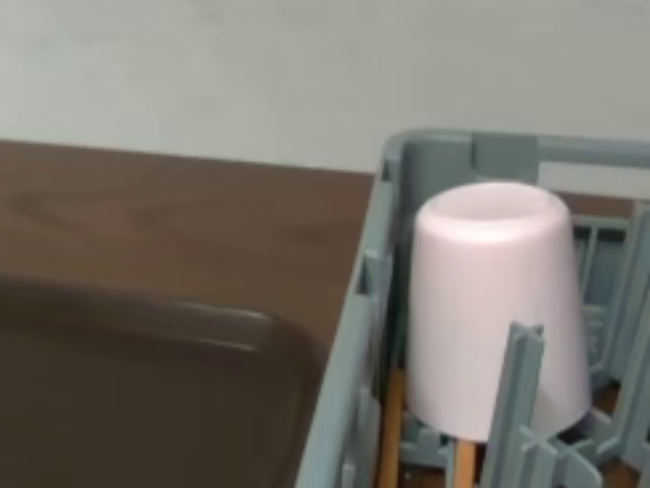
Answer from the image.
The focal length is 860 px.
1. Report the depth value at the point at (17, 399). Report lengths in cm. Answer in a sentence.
The camera sees the point at (17, 399) at a depth of 38.5cm.
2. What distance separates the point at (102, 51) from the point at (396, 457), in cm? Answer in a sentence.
The vector from the point at (102, 51) to the point at (396, 457) has a length of 42.2cm.
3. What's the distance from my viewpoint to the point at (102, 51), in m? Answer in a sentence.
The camera sees the point at (102, 51) at a depth of 0.636m.
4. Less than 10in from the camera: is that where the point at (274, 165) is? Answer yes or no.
No
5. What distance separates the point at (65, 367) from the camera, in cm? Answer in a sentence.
The point at (65, 367) sits 41.0cm from the camera.
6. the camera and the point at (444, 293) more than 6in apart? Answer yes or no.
Yes
